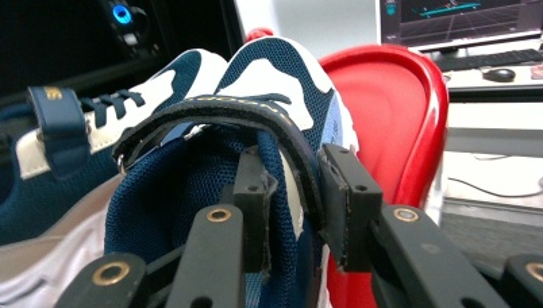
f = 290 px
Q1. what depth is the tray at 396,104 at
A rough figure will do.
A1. Somewhere near 0.20 m.

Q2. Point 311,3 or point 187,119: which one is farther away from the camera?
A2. Point 311,3 sits farther back.

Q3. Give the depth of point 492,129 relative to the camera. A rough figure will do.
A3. I'd say 1.39 m.

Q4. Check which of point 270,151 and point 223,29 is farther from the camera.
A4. I think point 223,29.

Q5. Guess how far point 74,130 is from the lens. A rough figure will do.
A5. Its depth is about 0.16 m.

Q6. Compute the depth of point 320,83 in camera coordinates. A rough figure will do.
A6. It's 0.15 m away.

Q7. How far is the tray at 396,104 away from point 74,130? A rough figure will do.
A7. Around 0.20 m, point to point.

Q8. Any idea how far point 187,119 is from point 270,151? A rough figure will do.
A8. It comes to 0.03 m.

